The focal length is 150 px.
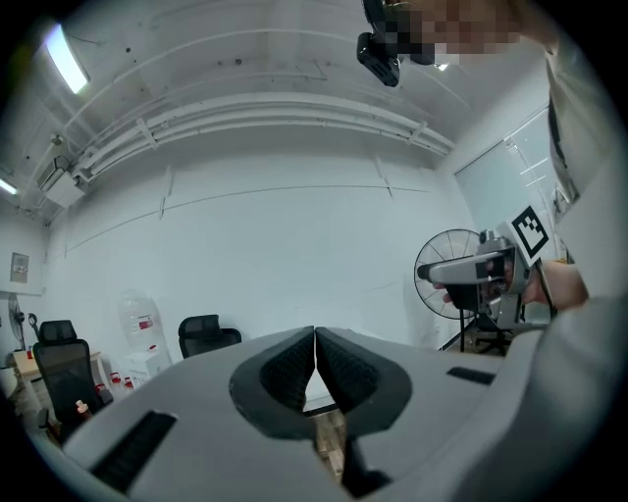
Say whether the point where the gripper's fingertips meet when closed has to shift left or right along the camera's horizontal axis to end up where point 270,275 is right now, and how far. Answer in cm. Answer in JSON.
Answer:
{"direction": "left", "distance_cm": 35.4}

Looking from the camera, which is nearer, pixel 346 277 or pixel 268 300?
pixel 268 300

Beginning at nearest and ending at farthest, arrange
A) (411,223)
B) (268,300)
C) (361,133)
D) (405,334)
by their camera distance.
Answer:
(268,300) < (405,334) < (411,223) < (361,133)

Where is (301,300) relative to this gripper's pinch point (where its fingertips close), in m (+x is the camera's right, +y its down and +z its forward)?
(-0.106, 0.337, 1.025)

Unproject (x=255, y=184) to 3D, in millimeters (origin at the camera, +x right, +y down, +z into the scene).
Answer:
(-549, -626, 1268)

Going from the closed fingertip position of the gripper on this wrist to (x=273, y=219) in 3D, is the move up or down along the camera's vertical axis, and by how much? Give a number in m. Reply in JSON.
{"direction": "up", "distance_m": 0.330}

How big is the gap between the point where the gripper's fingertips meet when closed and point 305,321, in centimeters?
111.8

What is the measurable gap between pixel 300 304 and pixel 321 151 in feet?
5.279

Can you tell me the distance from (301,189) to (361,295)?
111.1 cm

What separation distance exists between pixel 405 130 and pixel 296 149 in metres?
1.331

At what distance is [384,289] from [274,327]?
39.76 inches

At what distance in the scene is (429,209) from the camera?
5.288 feet

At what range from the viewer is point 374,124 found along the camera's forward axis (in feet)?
4.010

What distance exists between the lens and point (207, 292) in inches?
40.08

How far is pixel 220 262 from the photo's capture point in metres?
1.083

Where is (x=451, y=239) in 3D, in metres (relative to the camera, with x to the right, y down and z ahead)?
(1.214, -0.103, 1.027)

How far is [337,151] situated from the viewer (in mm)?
1533

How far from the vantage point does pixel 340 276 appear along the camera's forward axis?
1.226 m

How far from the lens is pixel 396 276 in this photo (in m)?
1.324

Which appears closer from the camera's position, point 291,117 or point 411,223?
point 291,117

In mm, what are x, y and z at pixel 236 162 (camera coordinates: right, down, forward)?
(-795, -921, 1291)

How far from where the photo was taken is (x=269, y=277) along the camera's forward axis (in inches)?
44.41

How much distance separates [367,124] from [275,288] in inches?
72.43

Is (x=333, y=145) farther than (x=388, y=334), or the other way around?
(x=333, y=145)

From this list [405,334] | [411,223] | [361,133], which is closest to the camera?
[405,334]

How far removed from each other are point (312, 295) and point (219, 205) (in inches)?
44.92

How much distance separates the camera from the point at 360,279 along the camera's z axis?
4.105ft
